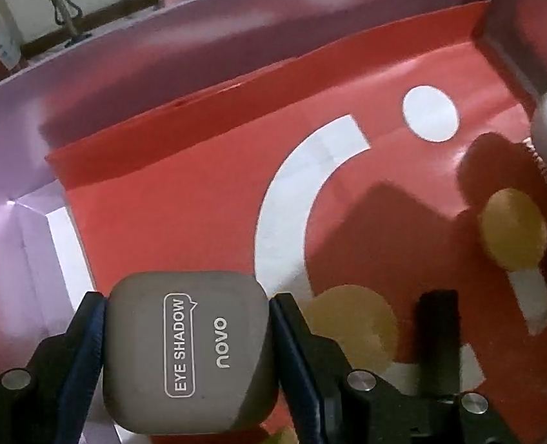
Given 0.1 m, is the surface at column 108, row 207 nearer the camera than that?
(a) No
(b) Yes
a
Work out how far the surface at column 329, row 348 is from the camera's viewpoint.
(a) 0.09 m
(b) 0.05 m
a
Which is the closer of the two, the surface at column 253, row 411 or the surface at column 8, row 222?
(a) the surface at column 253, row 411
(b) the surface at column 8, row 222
a
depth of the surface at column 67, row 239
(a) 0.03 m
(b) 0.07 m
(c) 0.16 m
c
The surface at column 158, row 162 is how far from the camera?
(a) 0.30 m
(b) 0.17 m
b
